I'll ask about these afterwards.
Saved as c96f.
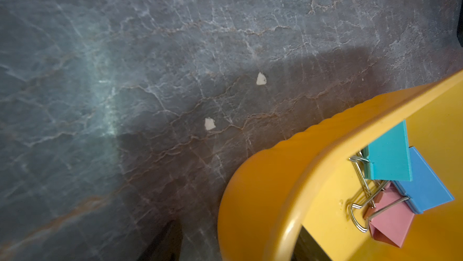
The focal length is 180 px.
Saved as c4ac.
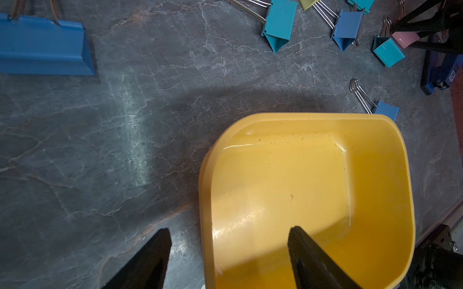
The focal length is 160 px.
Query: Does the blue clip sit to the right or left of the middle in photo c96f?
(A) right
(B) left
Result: (A) right
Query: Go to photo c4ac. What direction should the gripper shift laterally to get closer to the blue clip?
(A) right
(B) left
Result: (B) left
